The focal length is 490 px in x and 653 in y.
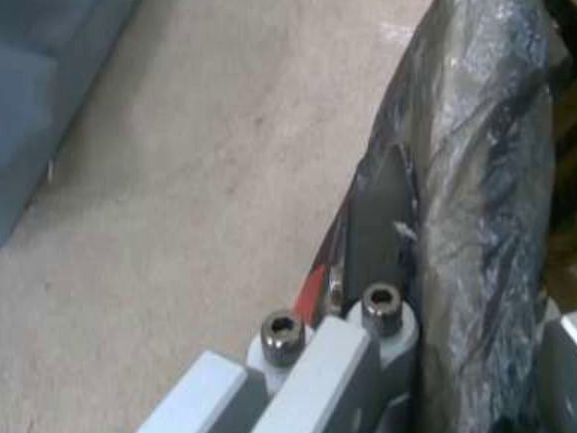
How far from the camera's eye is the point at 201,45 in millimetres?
756

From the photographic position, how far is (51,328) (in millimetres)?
574

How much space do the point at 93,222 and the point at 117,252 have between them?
51 mm

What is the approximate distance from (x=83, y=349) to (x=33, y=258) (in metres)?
0.12

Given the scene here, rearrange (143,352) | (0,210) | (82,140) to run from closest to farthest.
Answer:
(143,352) < (0,210) < (82,140)

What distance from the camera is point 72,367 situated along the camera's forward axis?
54.9 centimetres

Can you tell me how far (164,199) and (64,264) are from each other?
0.12 meters

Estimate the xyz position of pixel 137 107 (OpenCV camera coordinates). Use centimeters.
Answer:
(-20.9, -11.6, 71.2)

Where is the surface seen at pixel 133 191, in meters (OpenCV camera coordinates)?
(-0.192, -0.025, 0.644)

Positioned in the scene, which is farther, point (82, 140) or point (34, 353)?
point (82, 140)

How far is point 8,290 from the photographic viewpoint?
60.5 centimetres

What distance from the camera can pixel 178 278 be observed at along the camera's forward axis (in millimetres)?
577

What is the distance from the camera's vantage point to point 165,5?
81.0 centimetres

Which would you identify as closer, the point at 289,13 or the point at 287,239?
the point at 287,239

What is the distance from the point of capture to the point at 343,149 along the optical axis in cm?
62.5

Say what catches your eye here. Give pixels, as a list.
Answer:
- dark crinkly bag liner (478, 148)

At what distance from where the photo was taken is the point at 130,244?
608 millimetres

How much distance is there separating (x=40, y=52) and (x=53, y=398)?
0.27m
